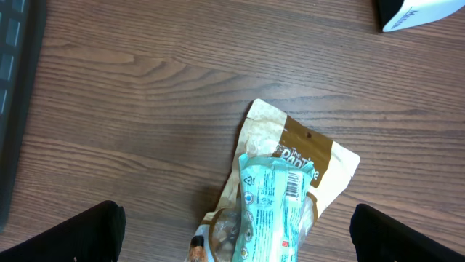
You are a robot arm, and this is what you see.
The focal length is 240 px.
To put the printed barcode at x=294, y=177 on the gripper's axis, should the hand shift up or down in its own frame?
down

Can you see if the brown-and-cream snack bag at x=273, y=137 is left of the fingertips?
no

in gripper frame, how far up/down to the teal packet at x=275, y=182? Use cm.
down: 8.2 cm

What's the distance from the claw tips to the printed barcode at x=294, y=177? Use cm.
16.3 cm

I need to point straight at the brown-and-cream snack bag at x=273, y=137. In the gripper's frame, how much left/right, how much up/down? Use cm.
right: 4.5 cm / down: 4.8 cm

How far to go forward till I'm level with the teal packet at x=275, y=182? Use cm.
12.5 cm

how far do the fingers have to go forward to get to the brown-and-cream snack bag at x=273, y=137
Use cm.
16.2 cm

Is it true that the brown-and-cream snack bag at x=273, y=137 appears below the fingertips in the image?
no

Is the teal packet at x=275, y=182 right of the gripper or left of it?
right

